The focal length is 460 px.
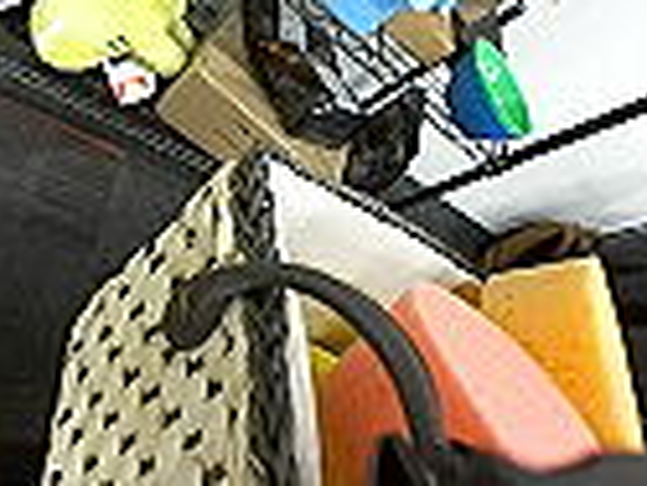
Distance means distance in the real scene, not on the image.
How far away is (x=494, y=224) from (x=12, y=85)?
1593 mm

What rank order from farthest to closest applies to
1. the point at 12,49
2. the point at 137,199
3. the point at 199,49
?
the point at 137,199, the point at 199,49, the point at 12,49

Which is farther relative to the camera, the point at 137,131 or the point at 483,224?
the point at 483,224

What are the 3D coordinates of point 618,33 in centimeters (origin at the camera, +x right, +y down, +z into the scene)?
(66.6, -47.3, 105.2)

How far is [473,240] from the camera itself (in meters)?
1.93

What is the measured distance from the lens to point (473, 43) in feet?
2.27

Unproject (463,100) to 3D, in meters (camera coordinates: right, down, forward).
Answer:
(0.199, -0.203, 0.665)

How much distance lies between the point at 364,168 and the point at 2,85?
681 millimetres

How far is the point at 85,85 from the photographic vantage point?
2.459 feet

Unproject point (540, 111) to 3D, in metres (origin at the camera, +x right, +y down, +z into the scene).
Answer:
(0.595, -0.361, 1.274)

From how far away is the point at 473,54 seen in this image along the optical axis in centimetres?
66.9

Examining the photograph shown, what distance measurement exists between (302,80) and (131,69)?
0.909 feet

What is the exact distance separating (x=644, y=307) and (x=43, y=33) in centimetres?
150.9

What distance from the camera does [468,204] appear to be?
1.71 metres

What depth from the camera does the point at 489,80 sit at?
74.8 cm

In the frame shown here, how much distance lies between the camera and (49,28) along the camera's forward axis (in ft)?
2.09

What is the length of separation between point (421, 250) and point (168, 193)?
758mm

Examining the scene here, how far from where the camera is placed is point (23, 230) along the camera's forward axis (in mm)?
796

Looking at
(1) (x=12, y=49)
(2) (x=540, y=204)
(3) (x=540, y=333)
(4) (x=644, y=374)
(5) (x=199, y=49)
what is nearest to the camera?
(3) (x=540, y=333)

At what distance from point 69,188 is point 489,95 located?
743mm

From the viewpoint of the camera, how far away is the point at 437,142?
140.2 cm

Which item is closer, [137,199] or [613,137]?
[137,199]

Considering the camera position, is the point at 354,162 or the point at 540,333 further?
the point at 354,162
